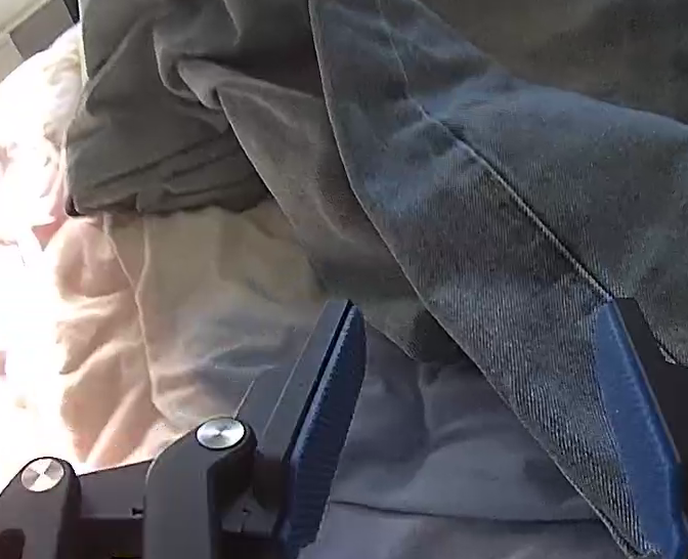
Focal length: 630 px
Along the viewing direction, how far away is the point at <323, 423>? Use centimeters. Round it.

Roughly 10 cm.

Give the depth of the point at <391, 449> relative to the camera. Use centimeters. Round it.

Roughly 25 cm.

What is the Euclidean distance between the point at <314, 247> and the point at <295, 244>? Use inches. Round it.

Roughly 2 in.

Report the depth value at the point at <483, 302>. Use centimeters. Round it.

Roughly 21 cm.

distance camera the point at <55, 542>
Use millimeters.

Roughly 74 mm.

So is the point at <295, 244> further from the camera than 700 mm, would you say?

Nope.

